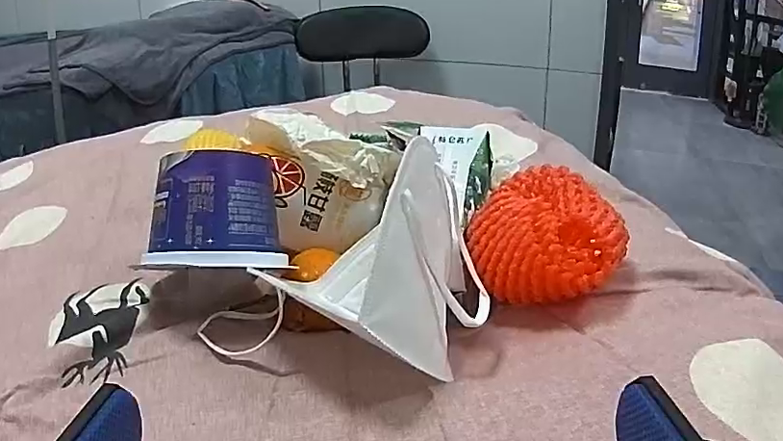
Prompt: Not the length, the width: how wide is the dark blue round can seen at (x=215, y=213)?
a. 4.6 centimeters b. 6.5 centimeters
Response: b. 6.5 centimeters

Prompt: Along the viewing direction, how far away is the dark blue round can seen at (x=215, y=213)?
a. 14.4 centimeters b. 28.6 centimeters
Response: b. 28.6 centimeters

